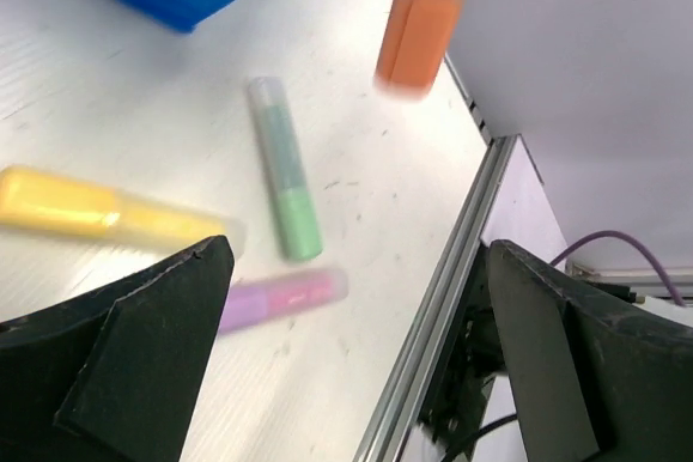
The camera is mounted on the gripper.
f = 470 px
**Question:** If the image were mirrored left-to-right, which side would the yellow highlighter near 38,200 be on relative to the purple highlighter near 254,302, left or right?
**Answer:** Right.

**Question:** Suppose the robot spins its wrist half a turn around the camera's viewing axis. Would the purple highlighter near 254,302 then appear right or left of the yellow highlighter near 38,200?
**Answer:** Left.

